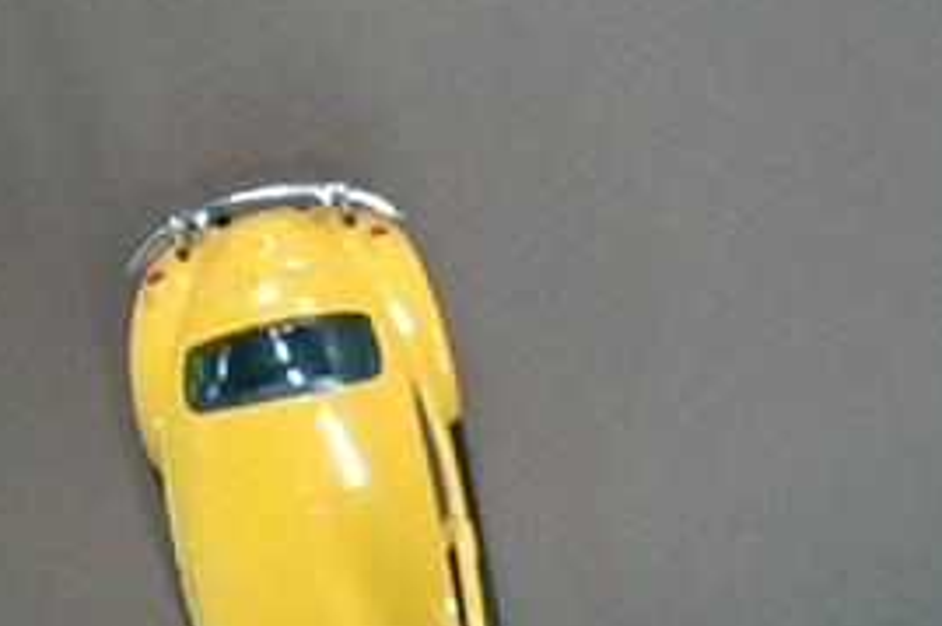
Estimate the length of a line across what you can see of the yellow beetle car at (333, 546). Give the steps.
True span: about 4.2 cm
Opposite edges: (180, 578), (475, 517)
Span in pixels = sqrt((475 - 180)^2 + (578 - 517)^2) = 301 px
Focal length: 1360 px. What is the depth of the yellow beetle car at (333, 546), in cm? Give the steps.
Depth = focal length * true span / span in pixels = 1360 * 4.2 / 301 = 19.0 cm
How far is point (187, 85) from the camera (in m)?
0.206
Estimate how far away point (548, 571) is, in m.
0.213
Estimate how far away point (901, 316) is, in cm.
20.7
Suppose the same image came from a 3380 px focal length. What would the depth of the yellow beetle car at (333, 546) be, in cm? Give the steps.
Depth = focal length * true span / span in pixels = 3380 * 4.2 / 301 = 47.2 cm
